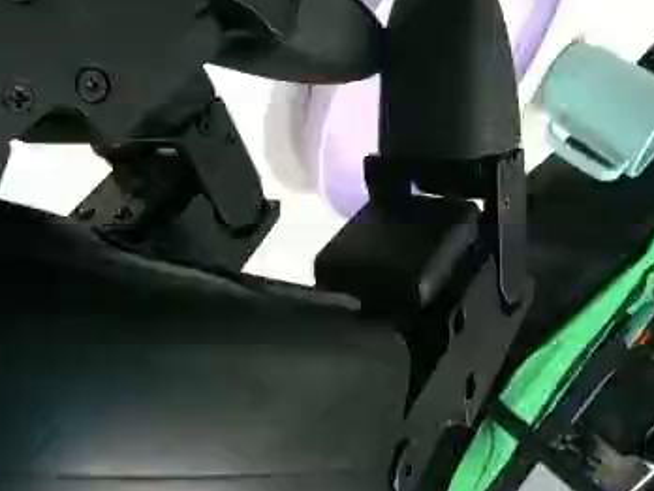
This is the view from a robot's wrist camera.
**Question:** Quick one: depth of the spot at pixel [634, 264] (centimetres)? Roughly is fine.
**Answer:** 99

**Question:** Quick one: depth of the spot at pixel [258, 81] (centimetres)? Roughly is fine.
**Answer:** 29

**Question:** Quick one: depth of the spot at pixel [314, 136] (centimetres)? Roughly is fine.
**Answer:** 31

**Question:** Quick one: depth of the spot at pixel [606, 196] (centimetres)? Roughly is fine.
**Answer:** 102

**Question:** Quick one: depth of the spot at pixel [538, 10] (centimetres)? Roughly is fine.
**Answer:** 41

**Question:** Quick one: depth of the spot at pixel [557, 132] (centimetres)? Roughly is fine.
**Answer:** 57

